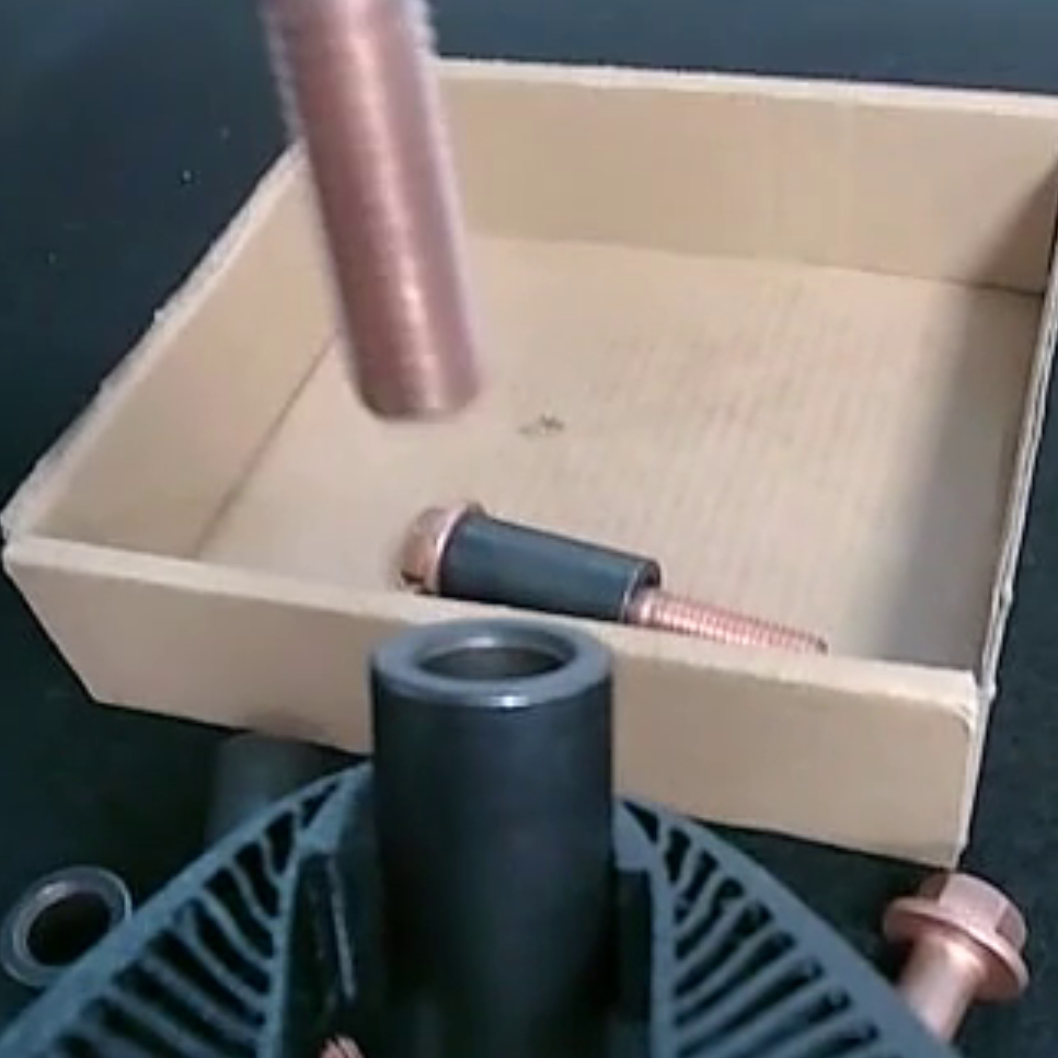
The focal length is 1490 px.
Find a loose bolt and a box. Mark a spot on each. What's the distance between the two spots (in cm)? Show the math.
Loose bolt: pixel (957, 947), depth ≈ 20.8 cm
Box: pixel (777, 737), depth ≈ 21.5 cm
Gap in the image plane ≈ 3.7 cm
Depth gap = 21.5 - 20.8 = 0.7 cm
Straight-line distance = √(gap in the image plane² + depth gap²) = √(3.7² + 0.7²) = 3.8 cm
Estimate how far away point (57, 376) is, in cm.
33.6
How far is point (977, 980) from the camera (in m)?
0.208
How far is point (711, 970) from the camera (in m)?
0.106
